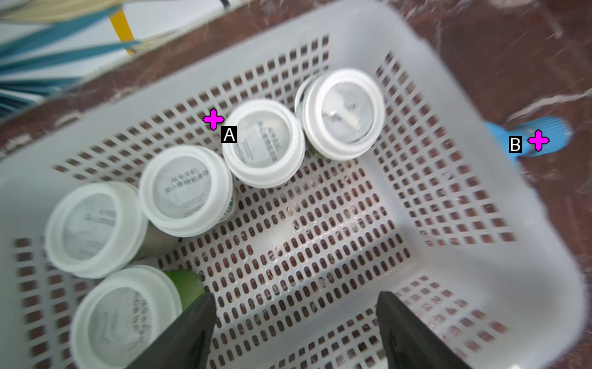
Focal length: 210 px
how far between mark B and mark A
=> Approximately 13.3 inches.
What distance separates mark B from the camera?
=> Approximately 8.7 inches.
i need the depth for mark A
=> Approximately 7.6 inches.
